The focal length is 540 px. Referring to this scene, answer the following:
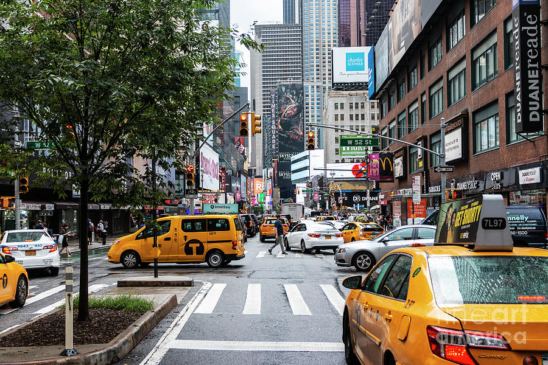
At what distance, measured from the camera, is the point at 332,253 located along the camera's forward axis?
2781cm

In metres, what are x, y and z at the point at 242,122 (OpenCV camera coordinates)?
(-1.36, -2.60, 23.58)

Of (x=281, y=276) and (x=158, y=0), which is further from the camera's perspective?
(x=281, y=276)

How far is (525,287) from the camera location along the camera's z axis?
427cm

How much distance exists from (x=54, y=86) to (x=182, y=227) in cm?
1258

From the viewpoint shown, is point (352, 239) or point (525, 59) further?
point (352, 239)

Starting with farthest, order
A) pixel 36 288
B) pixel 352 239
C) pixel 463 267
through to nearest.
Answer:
pixel 352 239 → pixel 36 288 → pixel 463 267

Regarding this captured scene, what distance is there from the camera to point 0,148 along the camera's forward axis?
905 centimetres

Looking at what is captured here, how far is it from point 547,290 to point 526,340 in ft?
2.36

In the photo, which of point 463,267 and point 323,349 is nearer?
point 463,267

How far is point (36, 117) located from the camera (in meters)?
8.96

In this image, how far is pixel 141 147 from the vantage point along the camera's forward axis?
8945mm

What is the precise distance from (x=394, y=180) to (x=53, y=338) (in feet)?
177

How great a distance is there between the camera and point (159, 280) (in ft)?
48.3

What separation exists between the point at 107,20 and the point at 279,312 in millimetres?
6440

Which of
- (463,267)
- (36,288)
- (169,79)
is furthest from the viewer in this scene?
(36,288)

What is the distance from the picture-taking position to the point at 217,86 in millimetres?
9852

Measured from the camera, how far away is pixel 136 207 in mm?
9375

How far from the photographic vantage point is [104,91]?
8727mm

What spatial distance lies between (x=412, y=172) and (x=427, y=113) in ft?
25.8

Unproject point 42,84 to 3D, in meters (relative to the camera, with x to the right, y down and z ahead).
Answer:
(-3.22, -1.36, 7.58)

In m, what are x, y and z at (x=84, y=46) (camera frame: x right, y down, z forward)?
(-3.23, -2.32, 9.27)

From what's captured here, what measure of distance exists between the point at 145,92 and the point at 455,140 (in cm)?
3197
